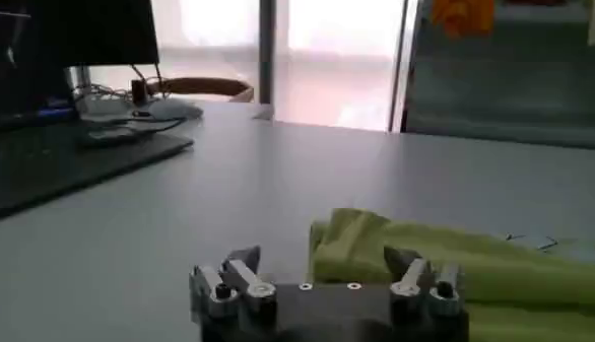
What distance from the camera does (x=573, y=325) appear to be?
0.188 m

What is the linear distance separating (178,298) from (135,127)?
0.472 meters

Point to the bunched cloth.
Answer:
[465, 270]

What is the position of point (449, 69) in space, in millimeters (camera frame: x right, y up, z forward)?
(658, 440, 1435)

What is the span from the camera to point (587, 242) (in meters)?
0.279

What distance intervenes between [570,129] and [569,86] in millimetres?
425

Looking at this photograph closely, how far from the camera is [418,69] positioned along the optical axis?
1.467 m

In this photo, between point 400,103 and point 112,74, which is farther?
point 112,74

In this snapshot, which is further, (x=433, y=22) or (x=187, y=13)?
(x=187, y=13)

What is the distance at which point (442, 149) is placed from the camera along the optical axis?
54.7 centimetres

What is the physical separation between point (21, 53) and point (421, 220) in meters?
0.656

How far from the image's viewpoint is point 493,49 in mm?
1368

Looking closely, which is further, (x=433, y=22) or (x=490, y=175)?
(x=433, y=22)

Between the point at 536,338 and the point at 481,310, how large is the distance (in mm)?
32

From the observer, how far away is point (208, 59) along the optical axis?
76.24 inches

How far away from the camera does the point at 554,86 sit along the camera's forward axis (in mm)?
1357

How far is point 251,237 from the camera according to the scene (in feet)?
0.891

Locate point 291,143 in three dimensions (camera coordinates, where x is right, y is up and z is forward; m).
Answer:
(-0.009, 0.044, 0.544)
